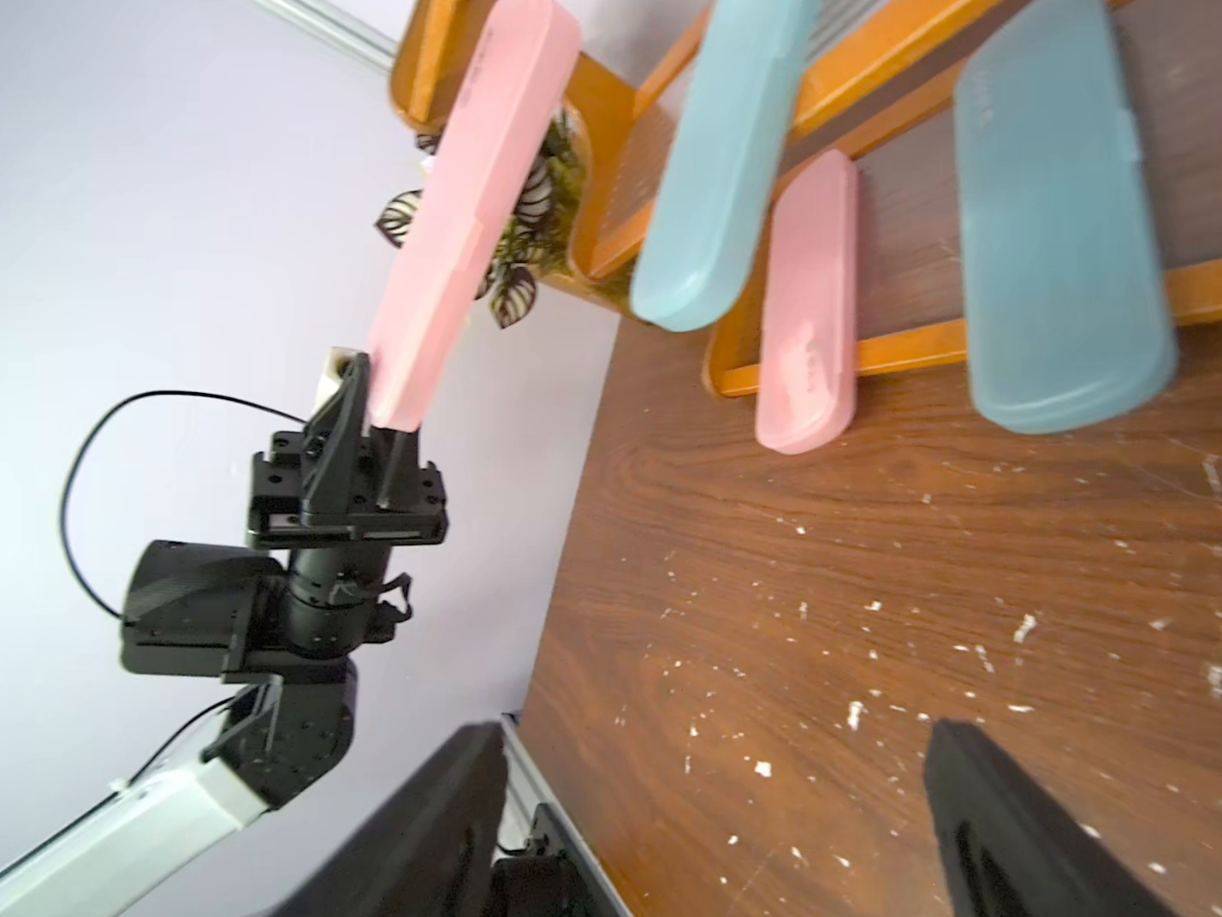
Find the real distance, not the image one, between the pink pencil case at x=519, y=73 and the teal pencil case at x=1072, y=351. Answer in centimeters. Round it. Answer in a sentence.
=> The vector from the pink pencil case at x=519, y=73 to the teal pencil case at x=1072, y=351 has a length of 27 cm.
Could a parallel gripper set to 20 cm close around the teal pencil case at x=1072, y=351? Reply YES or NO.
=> YES
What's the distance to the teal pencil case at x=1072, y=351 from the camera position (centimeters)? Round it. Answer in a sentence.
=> Measured from the camera, the teal pencil case at x=1072, y=351 is 23 cm away.
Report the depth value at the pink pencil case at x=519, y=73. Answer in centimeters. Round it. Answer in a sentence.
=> As far as I can tell, the pink pencil case at x=519, y=73 is 27 cm from the camera.
